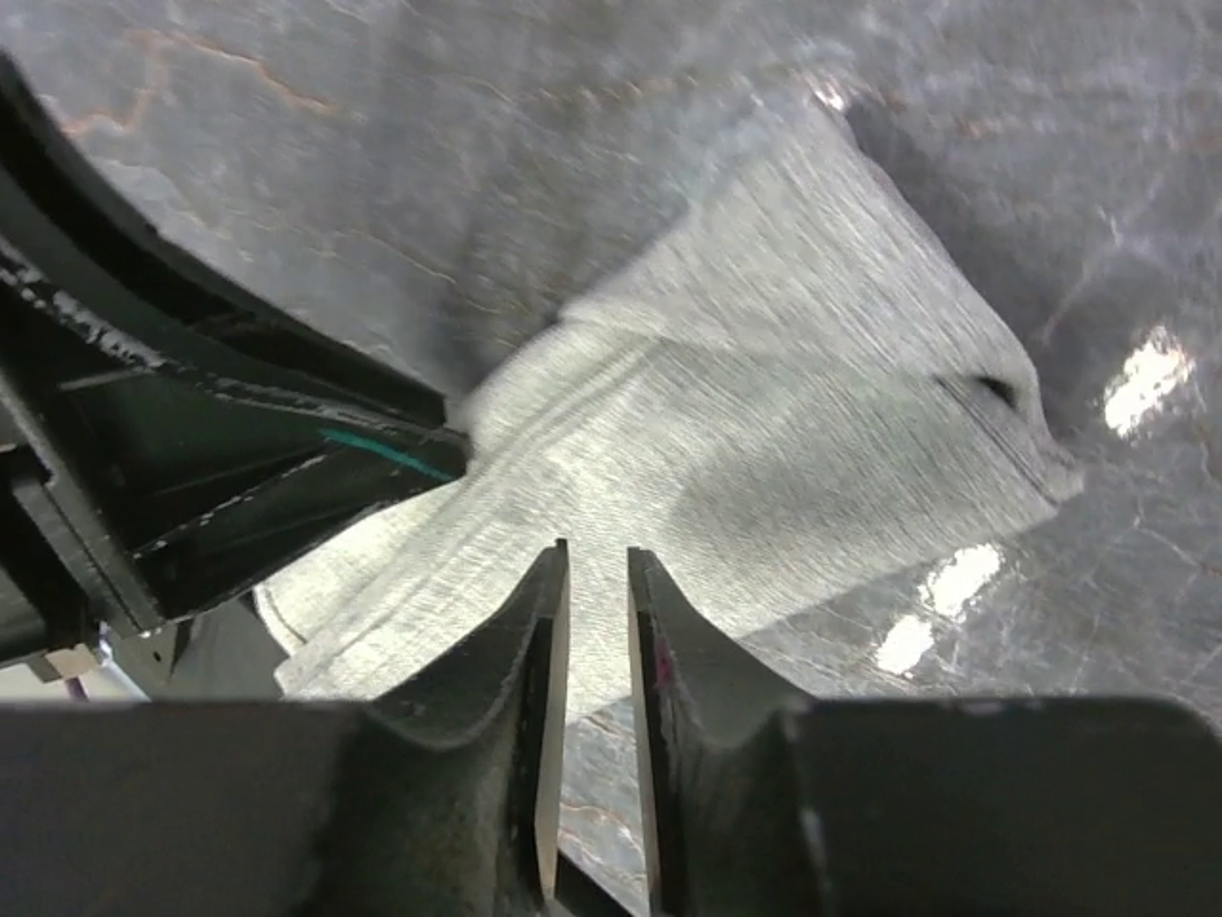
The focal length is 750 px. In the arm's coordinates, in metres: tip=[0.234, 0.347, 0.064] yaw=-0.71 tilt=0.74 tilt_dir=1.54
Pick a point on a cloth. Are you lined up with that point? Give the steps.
Cloth: at (787, 405)
Spot straight below the gripper: (676, 504)
Offset right in the image ≈ 0.025 m
Offset up in the image ≈ 0.028 m
Image right, in the arm's axes = (cos(yaw), sin(yaw)) = (cos(-0.71), sin(-0.71)) = (0.758, -0.652)
Image up, in the arm's axes = (-sin(yaw), cos(yaw)) = (0.652, 0.758)
Move = offset right * image right + offset up * image up = 0.025 * (0.758, -0.652) + 0.028 * (0.652, 0.758) = (0.037, 0.005) m
New position = tip + move = (0.234, 0.347) + (0.037, 0.005) = (0.271, 0.352) m
Length of the move = sqrt(0.037^2 + 0.005^2) = 0.037 m
Lined up (within 0.02 m)? 0.037 >= 0.02, so no
